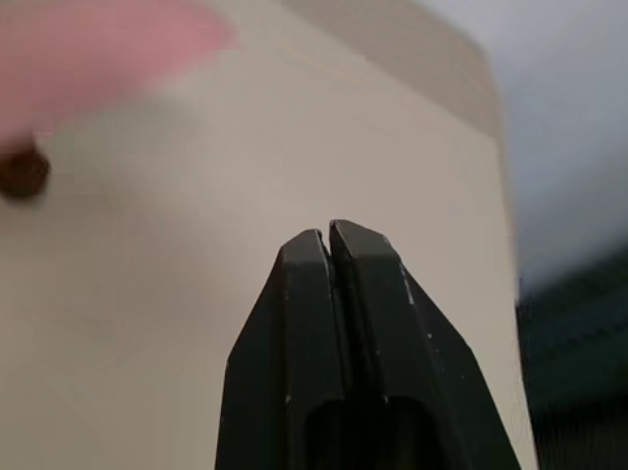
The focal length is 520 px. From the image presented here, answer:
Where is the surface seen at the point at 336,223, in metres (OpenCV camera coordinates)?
(0.004, -0.002, 0.090)

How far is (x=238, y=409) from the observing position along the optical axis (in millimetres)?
61

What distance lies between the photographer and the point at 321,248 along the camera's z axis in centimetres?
8.5

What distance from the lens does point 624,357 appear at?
90.4 cm

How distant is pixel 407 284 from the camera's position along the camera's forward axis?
73mm

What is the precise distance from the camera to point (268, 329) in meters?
0.070

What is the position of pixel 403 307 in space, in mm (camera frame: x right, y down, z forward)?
(12, 10, 70)

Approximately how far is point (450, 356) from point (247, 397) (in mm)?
26

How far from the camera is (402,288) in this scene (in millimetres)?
72

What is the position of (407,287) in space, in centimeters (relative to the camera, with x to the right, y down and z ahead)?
(1.3, 0.7, 7.3)

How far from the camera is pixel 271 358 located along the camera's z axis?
66mm

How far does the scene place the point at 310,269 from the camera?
77mm

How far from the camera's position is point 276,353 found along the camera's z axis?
6.6cm
